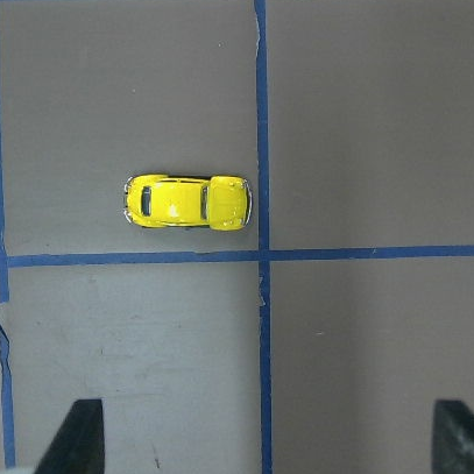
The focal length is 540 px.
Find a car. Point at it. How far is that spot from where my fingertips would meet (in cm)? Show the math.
Where the fingertips would meet: pixel (263, 412), depth ~ 16.0 cm
Car: pixel (186, 202), depth ~ 47.1 cm
Forward = object depth - fingertip depth = 47.1 - 16.0 = 31.1 cm
Right of the fingertips ~ -4.4 cm
Down from the fingertips ~ -7.0 cm
Total distance = sqrt(forward**2 + right**2 + down**2) = sqrt(31.1**2 + (-4.4)**2 + (-7.0)**2) = 32.2 cm
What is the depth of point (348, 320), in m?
0.505
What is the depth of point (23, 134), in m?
0.495
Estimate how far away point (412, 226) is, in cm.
50.0
